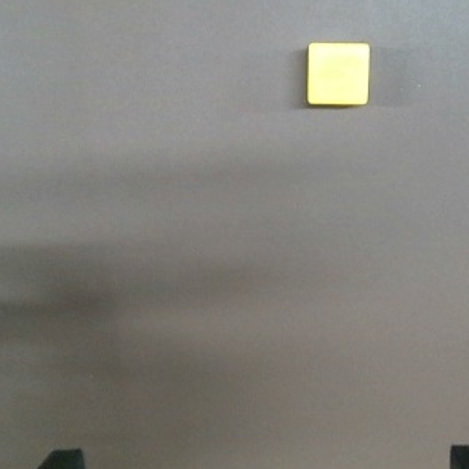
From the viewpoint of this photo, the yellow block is 519 millimeters away.
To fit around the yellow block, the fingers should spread 51 millimeters.
